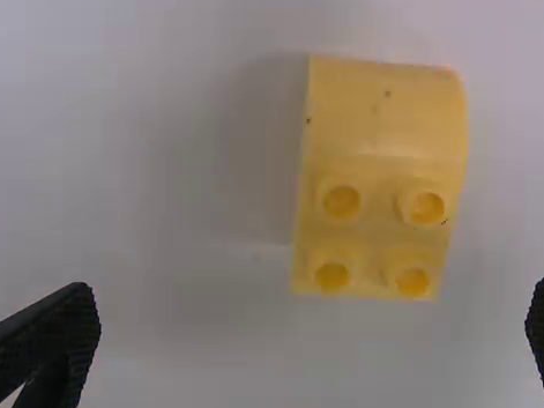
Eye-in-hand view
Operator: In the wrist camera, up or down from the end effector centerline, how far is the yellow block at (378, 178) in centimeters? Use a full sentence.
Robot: Aligning the fingers with the yellow block at (378, 178), as seen in the wrist camera, takes a vertical move of 2.9 cm up.
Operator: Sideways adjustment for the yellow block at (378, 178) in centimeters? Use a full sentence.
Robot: The lateral move that lines the hand up with the yellow block at (378, 178) is 1.2 cm right.
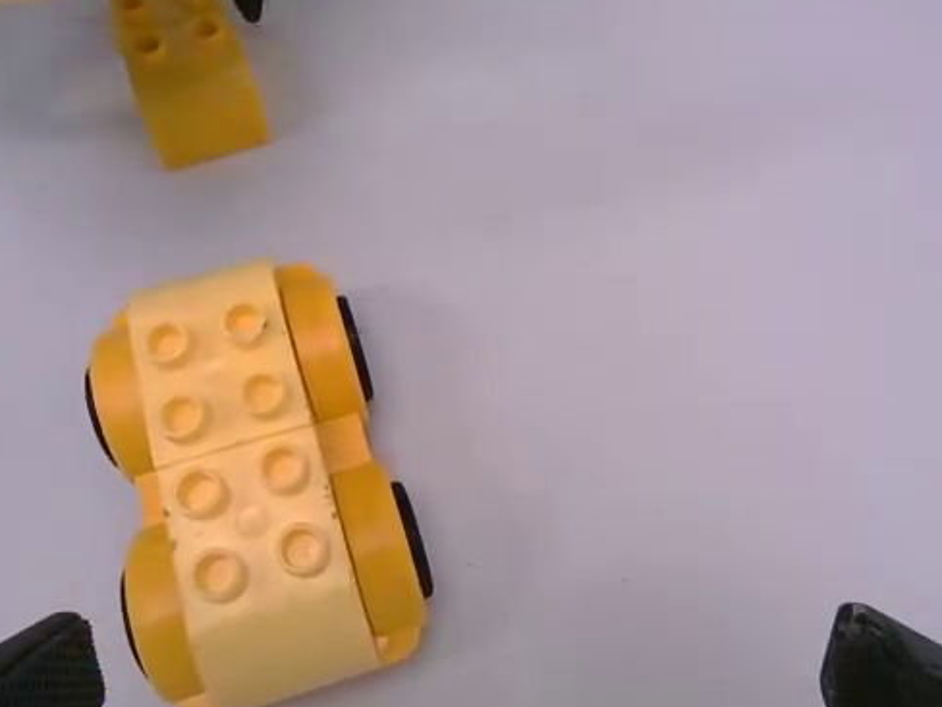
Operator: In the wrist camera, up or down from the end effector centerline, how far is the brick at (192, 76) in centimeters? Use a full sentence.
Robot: Aligning the fingers with the brick at (192, 76), as seen in the wrist camera, takes a vertical move of 5.6 cm up.
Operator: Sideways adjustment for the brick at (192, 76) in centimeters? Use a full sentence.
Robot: The lateral move that lines the hand up with the brick at (192, 76) is 7.3 cm left.
